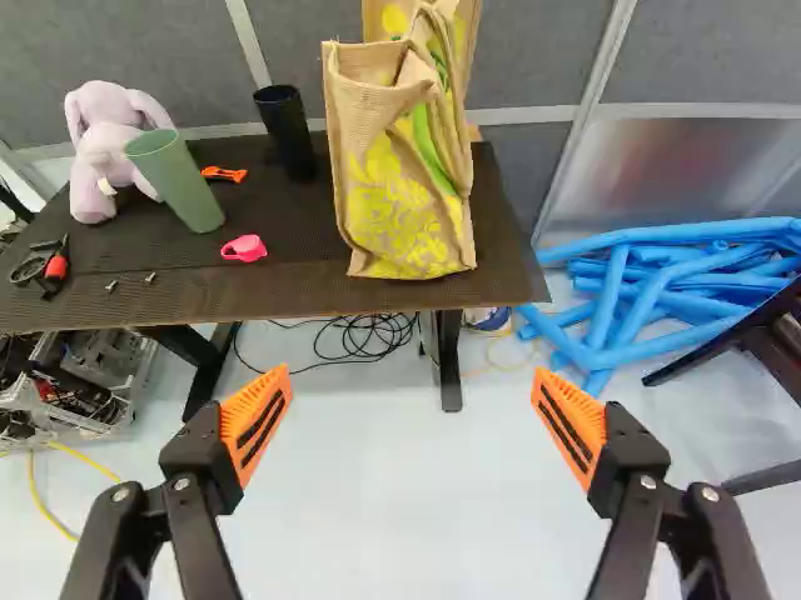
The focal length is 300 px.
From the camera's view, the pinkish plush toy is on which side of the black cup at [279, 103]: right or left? left
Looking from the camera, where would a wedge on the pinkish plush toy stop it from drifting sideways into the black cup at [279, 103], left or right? right
